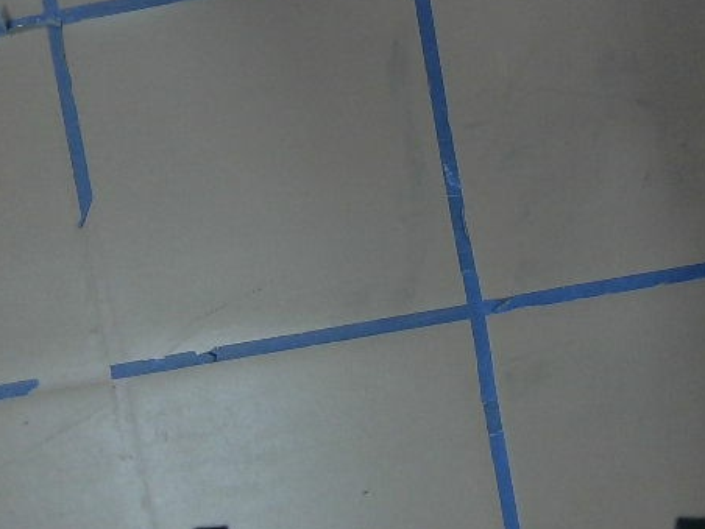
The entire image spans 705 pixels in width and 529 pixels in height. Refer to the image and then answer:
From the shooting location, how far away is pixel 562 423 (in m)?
0.48

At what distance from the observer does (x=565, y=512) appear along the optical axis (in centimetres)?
48.0

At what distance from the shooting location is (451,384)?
48.3cm

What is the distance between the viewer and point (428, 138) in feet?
1.57

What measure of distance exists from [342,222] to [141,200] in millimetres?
136

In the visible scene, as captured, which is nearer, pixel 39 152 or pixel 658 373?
pixel 658 373

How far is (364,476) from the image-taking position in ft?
1.61

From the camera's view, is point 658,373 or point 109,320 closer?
point 658,373

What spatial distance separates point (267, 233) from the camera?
490 mm

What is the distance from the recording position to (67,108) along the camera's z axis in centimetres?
49.8

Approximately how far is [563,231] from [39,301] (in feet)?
1.17

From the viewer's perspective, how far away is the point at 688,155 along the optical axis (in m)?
0.46

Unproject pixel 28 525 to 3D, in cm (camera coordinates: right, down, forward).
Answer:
(-22.5, 18.1, 51.4)

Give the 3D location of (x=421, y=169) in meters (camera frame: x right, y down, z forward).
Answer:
(0.046, -0.063, 0.479)

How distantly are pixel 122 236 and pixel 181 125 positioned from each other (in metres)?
0.09

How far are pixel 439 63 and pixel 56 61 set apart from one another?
25.5 cm

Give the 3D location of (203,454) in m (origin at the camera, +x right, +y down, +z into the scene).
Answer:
(-0.102, 0.130, 0.500)

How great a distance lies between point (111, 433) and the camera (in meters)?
0.51

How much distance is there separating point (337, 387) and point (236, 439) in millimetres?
78

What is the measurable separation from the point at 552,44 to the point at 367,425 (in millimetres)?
280
